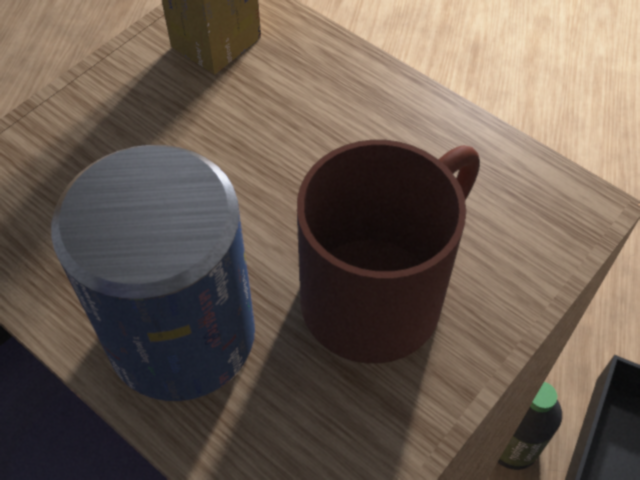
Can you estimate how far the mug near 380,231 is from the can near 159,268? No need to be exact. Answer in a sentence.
distance from the can near 159,268 to the mug near 380,231 is roughly 6 in
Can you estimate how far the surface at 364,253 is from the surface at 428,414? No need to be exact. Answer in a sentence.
distance from the surface at 428,414 to the surface at 364,253 is roughly 4 in
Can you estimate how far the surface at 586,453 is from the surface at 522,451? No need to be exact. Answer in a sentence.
distance from the surface at 522,451 to the surface at 586,453 is roughly 3 in
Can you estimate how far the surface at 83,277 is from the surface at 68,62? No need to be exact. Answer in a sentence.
distance from the surface at 68,62 to the surface at 83,277 is roughly 45 in
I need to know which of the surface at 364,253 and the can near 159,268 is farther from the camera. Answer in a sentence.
Checking the surface at 364,253 against the can near 159,268, the farther from the camera turns out to be the surface at 364,253.
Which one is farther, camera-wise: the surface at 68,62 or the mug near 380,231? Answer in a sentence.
Ranking the surface at 68,62 and the mug near 380,231 by depth, the farther comes out as the surface at 68,62.
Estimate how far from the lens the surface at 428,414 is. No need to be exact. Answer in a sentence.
The z-distance from the camera to the surface at 428,414 is 15 in.
